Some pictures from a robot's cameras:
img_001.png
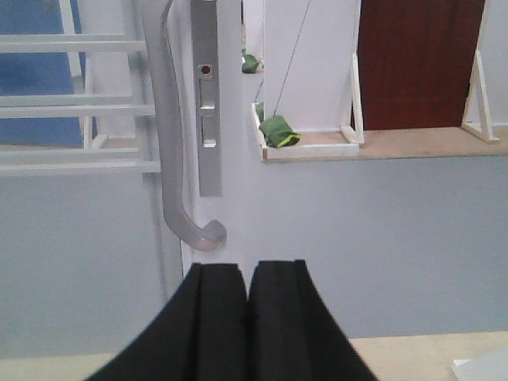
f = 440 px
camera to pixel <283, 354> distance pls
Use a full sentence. Pixel <283, 354> has a depth from the camera of 82mm.
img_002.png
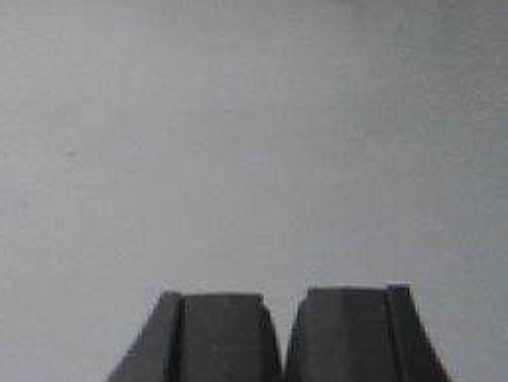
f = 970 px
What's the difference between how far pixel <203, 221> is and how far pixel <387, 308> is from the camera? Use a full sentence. How much farther pixel <203, 221> is than pixel <387, 308> from the camera: 1915mm.
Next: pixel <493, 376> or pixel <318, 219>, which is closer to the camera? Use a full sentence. In this photo, of pixel <493, 376> and pixel <318, 219>, the one closer to the camera is pixel <493, 376>.
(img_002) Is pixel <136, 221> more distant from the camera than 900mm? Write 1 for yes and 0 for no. 1
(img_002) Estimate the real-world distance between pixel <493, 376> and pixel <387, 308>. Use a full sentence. The segment joining pixel <493, 376> and pixel <387, 308> has a length of 1513mm.
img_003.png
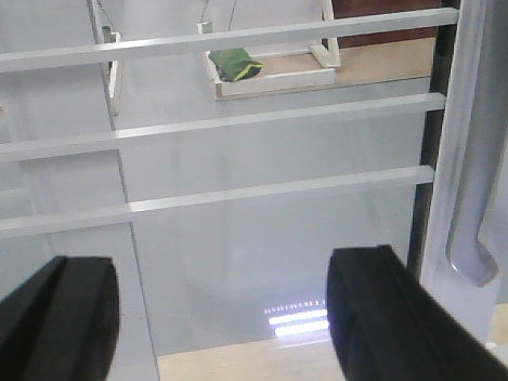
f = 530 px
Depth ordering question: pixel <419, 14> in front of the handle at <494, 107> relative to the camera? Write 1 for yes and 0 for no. 1
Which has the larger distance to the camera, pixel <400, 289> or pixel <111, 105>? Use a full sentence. Comparing pixel <400, 289> with pixel <111, 105>, the object at greater depth is pixel <111, 105>.
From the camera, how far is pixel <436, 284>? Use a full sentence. The photo places pixel <436, 284> at a depth of 532mm.
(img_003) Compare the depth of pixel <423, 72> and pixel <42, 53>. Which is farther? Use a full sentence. As for pixel <423, 72> and pixel <42, 53>, the farther away is pixel <423, 72>.
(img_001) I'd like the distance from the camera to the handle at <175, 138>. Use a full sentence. The camera sees the handle at <175, 138> at a depth of 430mm.
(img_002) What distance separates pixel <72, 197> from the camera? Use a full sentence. Pixel <72, 197> sits 2151mm from the camera.
